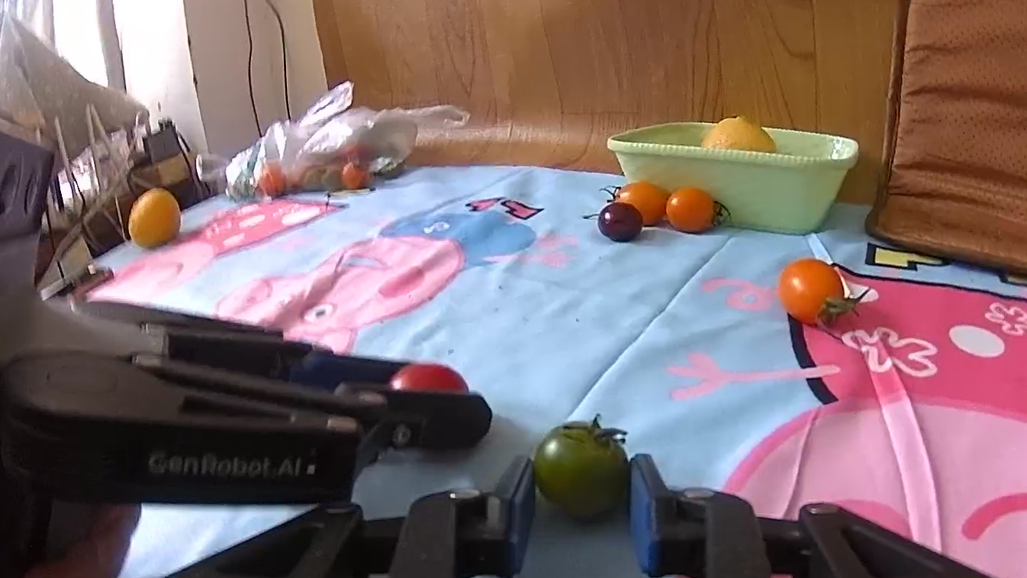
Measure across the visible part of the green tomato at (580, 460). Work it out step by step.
Physical span ≈ 2.5 cm
Opposite edges: (577, 421), (585, 519)
Apparent span = √((585 - 577)² + (519 - 421)²) = 98 px
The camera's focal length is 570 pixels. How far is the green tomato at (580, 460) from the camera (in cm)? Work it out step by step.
Distance from the camera = focal length × physical span / apparent span = 570 × 2.5 / 98 = 14.5 cm
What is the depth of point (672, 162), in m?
0.357
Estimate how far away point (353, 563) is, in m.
0.080
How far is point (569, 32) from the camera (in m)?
0.515
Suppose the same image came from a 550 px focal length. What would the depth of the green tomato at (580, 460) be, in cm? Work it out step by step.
Distance from the camera = focal length × physical span / apparent span = 550 × 2.5 / 98 = 14.0 cm
